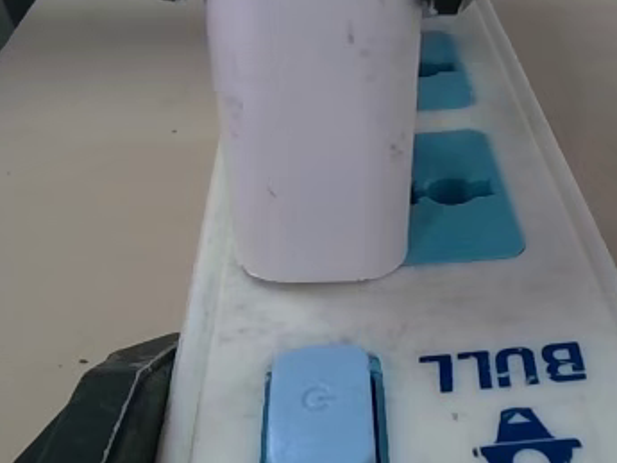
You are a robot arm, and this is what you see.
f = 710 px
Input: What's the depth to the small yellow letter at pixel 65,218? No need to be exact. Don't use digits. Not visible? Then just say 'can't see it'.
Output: can't see it
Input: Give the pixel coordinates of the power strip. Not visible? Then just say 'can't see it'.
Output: 539,451
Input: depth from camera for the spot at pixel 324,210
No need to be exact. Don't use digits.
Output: three inches
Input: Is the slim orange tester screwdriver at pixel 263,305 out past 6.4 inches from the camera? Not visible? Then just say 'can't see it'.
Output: can't see it
